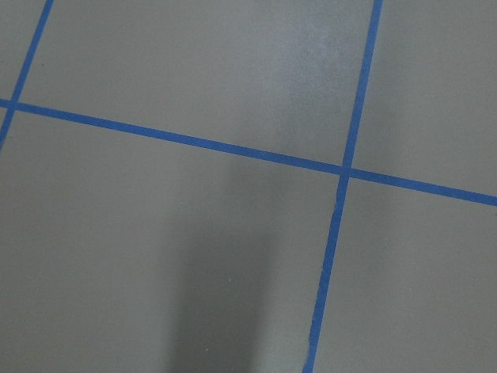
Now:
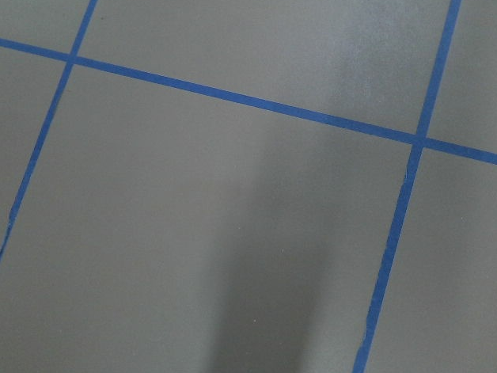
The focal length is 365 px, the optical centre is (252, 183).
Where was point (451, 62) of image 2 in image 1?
[369, 100]
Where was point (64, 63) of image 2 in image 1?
[5, 110]
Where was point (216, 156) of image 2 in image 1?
[161, 194]
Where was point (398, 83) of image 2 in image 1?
[324, 120]
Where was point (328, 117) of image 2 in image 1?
[264, 153]
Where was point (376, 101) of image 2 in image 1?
[306, 137]
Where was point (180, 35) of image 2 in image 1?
[122, 80]
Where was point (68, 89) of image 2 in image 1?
[10, 136]
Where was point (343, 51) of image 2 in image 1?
[275, 92]
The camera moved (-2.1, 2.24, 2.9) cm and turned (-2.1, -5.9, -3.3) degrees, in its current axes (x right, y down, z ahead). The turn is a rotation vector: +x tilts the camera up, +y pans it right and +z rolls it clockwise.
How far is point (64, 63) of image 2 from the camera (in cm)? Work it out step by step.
Match in image 1: (5, 110)
Lens distortion: small
Corrected for the turn = (5, 110) rotated by (2.1, 5.9, 3.3) degrees = (59, 88)
Parallax in y = 88 - 63 = 25 px
Pixels from centre = 88 - 183 = -95 px
Depth = (focal length * move down - pixels from centre * move ahead) / parallax = (365 * 2.24 - (-95) * 2.9) / 25 = (817.6 - (-275.5)) / 25 = 1093.1 / 25 = 43.7 cm
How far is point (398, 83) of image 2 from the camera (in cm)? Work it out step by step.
Match in image 1: (324, 120)
Lens distortion: small
Corrected for the turn = (324, 120) rotated by (2.1, 5.9, 3.3) degrees = (369, 110)
Parallax in x = 369 - 398 = -29 px
Pixels from centre = 369 - 252 = 117 px
Depth = (focal length * move right - pixels from centre * move ahead) / parallax = (365 * (-2.1) - 117 * 2.9) / (-29) = (-766.5 - 339.3) / (-29) = -1105.8 / (-29) = 38.1 cm
